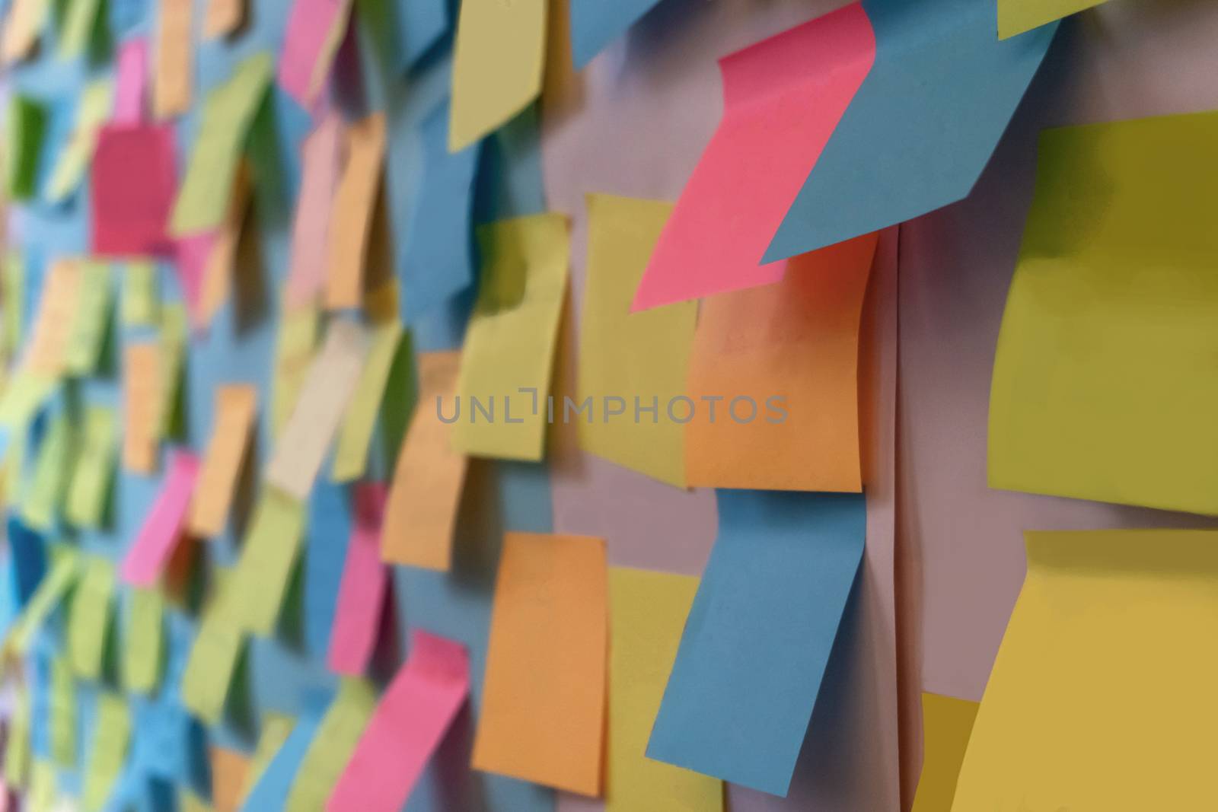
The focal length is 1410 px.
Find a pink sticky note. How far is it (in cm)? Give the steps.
Pixel: (314, 211)
Endpoints: (298, 306), (329, 113)
Span in the image = √((329 - 298)² + (306 - 113)²) = 195 px
Actual span ≈ 7.3 cm
Depth = focal length × actual span / span in the image = 1410 × 7.3 / 195 = 52.8 cm
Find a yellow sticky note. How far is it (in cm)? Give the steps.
Pixel: (629, 346)
Endpoints: (619, 197), (639, 470)
Span in the image = √((639 - 619)² + (470 - 197)²) = 274 px
Actual span ≈ 7.8 cm
Depth = focal length × actual span / span in the image = 1410 × 7.8 / 274 = 40.1 cm
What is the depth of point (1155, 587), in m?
0.30
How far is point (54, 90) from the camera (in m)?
0.76
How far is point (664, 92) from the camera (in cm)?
39.1
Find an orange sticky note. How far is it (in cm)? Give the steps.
Pixel: (547, 663)
Endpoints: (540, 781), (554, 536)
Span in the image = √((554 - 540)² + (781 - 536)²) = 245 px
Actual span ≈ 7.5 cm
Depth = focal length × actual span / span in the image = 1410 × 7.5 / 245 = 43.2 cm
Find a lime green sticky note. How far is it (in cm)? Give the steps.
Pixel: (221, 146)
Endpoints: (186, 234), (257, 54)
Span in the image = √((257 - 186)² + (234 - 54)²) = 193 px
Actual span ≈ 7.8 cm
Depth = focal length × actual span / span in the image = 1410 × 7.8 / 193 = 57.0 cm
